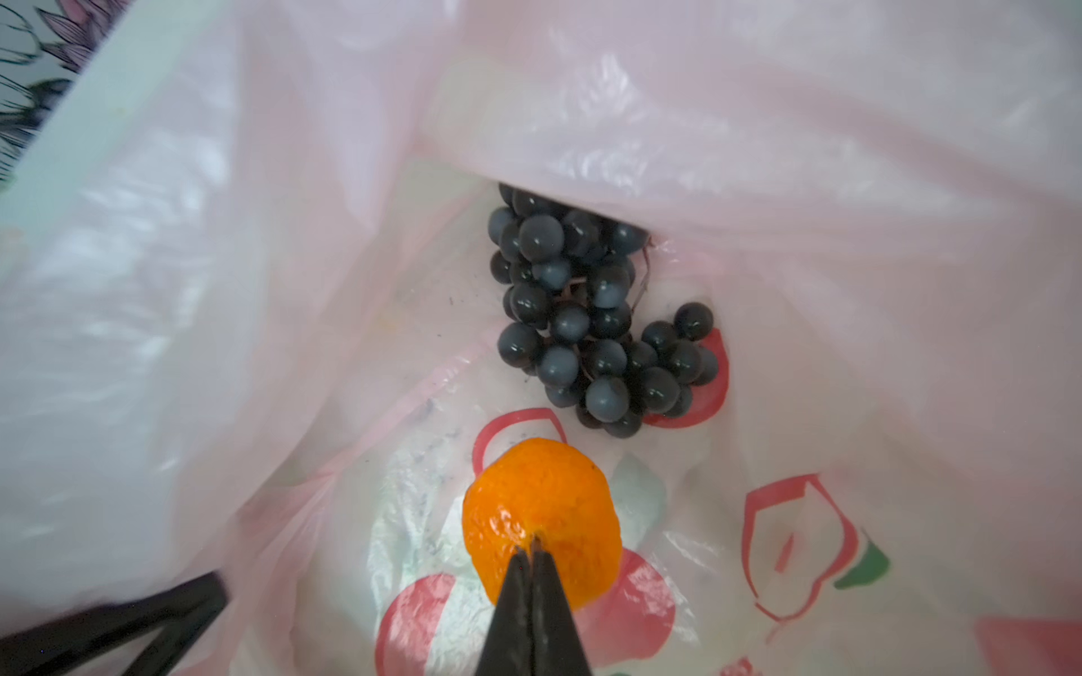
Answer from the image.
Prompt: the blackish rough fruit located at (520, 341) broader than 3.5 centimetres
Write 1 for yes and 0 for no.
Response: 0

